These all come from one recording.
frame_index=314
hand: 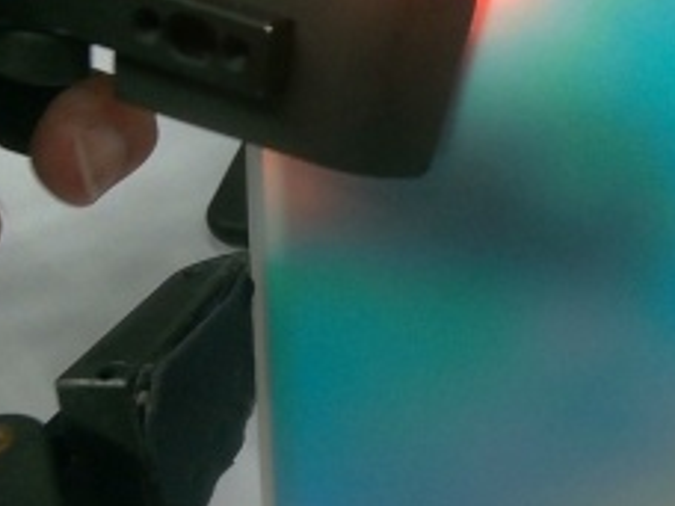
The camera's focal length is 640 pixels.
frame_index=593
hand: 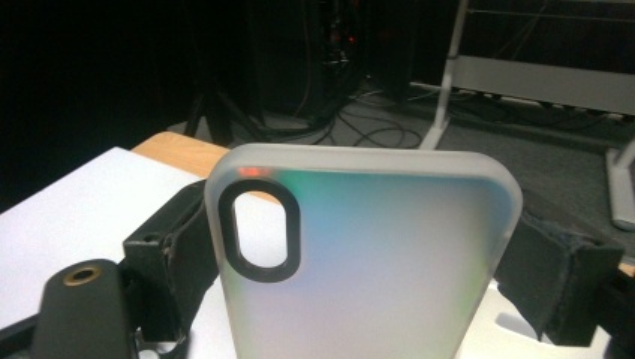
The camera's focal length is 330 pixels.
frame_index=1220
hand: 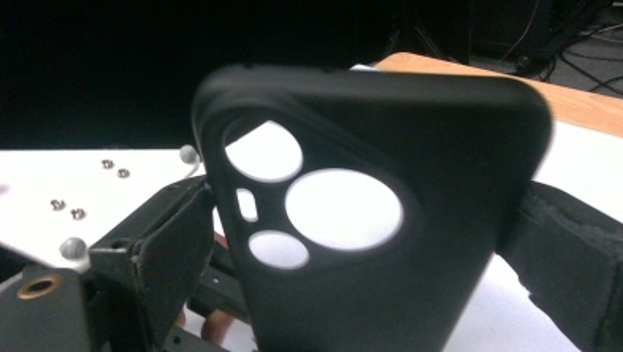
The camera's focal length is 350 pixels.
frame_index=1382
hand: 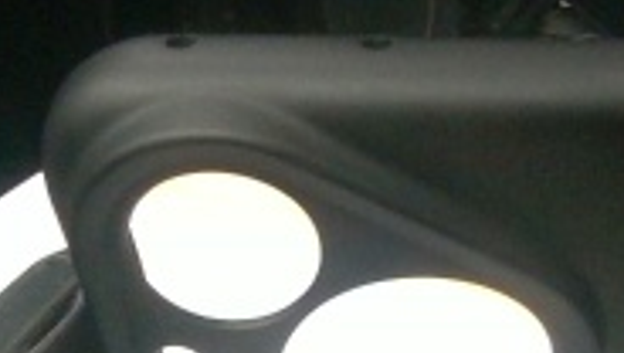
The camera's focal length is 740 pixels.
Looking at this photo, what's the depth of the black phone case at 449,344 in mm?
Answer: 73 mm
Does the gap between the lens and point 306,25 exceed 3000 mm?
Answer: no
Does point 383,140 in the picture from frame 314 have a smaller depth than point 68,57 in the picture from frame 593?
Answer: yes
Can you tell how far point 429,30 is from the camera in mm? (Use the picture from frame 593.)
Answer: 1586 mm
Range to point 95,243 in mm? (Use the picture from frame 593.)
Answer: 392 mm
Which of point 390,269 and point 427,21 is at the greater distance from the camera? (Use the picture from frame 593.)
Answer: point 427,21
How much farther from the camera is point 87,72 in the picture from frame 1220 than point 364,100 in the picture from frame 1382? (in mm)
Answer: 750 mm
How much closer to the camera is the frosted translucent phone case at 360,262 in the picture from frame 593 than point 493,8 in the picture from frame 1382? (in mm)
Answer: 1687 mm
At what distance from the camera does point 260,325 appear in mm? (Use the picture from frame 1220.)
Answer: 136 mm
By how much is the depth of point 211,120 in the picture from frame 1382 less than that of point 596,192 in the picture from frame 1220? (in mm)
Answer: 227 mm
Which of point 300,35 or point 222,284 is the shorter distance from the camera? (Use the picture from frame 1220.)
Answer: point 222,284
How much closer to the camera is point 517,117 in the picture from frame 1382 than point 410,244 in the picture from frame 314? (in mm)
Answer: 20 mm
